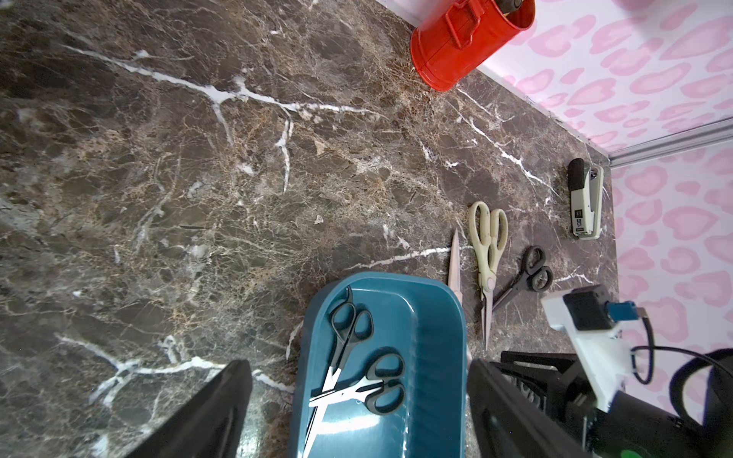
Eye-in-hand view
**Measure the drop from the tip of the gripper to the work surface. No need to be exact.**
17 cm.

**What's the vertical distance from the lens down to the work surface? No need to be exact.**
26 cm.

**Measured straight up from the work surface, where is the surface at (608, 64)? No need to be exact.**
10 cm.

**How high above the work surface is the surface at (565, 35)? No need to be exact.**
9 cm.

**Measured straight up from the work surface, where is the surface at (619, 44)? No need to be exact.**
12 cm.

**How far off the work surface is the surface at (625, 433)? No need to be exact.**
16 cm.

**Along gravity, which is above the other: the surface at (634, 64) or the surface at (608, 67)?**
The surface at (634, 64).

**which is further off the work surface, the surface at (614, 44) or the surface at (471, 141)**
The surface at (614, 44).

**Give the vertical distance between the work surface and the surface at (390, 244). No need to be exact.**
0 cm.

